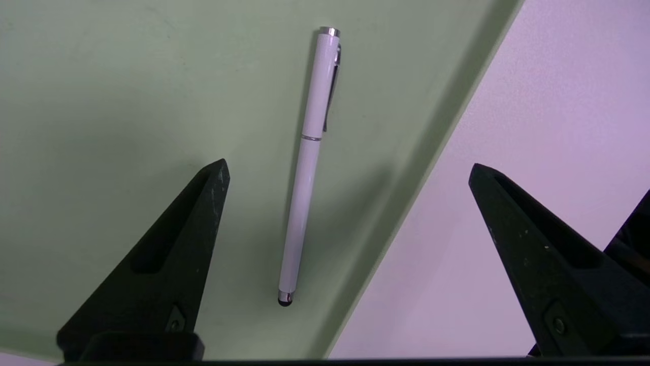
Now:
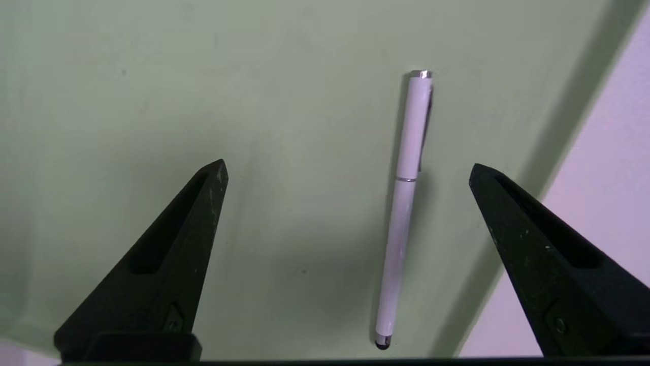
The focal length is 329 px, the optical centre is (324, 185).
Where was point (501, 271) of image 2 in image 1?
[394, 233]
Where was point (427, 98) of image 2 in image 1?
[335, 57]
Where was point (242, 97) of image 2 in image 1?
[136, 36]
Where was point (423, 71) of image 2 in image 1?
[331, 28]
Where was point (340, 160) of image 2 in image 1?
[246, 115]
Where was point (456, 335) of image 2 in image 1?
[354, 290]
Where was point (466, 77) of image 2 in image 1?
[373, 40]
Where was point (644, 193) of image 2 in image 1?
[515, 164]
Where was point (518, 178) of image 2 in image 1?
[415, 143]
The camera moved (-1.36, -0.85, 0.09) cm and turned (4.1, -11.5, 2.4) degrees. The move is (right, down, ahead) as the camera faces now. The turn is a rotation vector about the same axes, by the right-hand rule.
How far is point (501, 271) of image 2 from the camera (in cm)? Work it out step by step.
Match in image 1: (394, 233)
Lens distortion: small
Corrected for the turn = (394, 233) rotated by (-4.1, 11.5, -2.4) degrees = (471, 257)
Parallax in x = 471 - 501 = -30 px
Pixels from centre = 471 - 324 = 147 px
Depth = (focal length × move right - pixels from centre × move ahead) / parallax = (329 × (-1.36) - 147 × 0.09) / (-30) = (-447.44 - 13.23) / (-30) = -460.67 / (-30) = 15.4 cm
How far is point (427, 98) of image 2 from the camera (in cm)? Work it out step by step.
Match in image 1: (335, 57)
Lens distortion: small
Corrected for the turn = (335, 57) rotated by (-4.1, 11.5, -2.4) degrees = (396, 79)
Parallax in x = 396 - 427 = -31 px
Pixels from centre = 396 - 324 = 72 px
Depth = (focal length × move right - pixels from centre × move ahead) / parallax = (329 × (-1.36) - 72 × 0.09) / (-31) = (-447.44 - 6.48) / (-31) = -453.92 / (-31) = 14.6 cm
